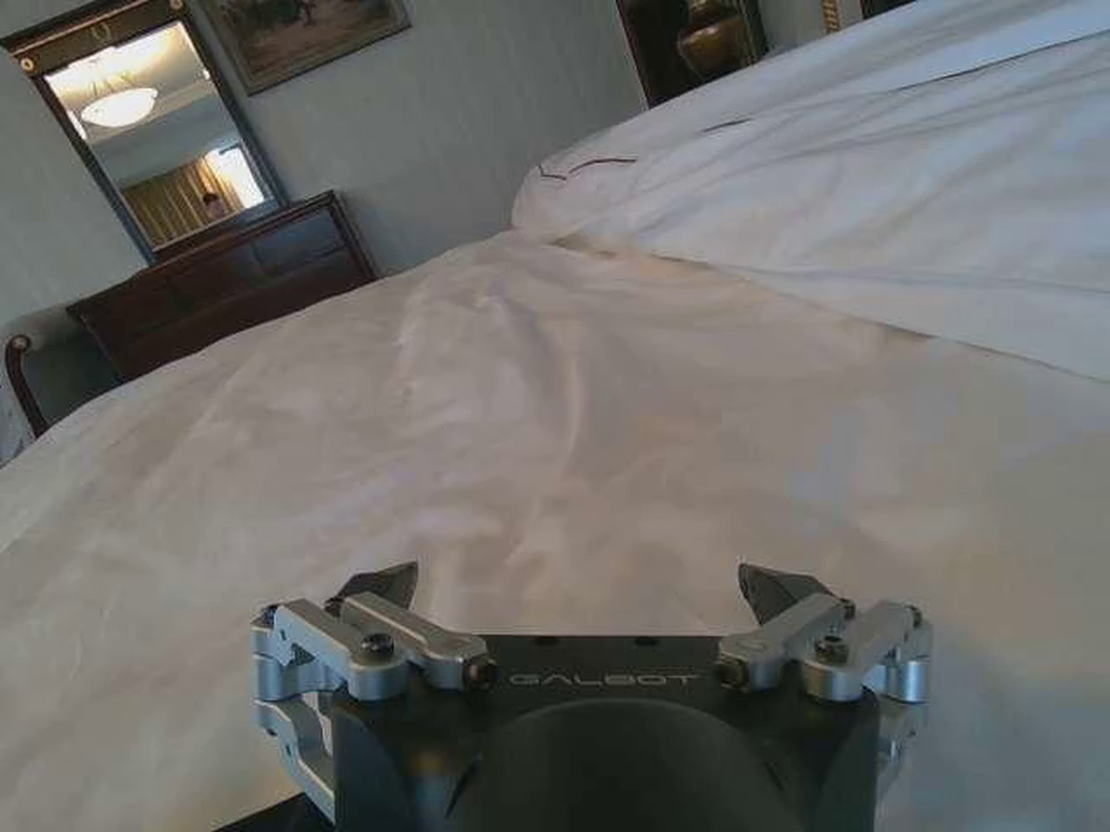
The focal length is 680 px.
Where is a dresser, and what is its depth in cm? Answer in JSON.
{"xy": [295, 259], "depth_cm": 281.5}
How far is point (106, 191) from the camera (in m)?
2.954
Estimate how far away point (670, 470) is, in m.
0.308
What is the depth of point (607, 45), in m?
3.225
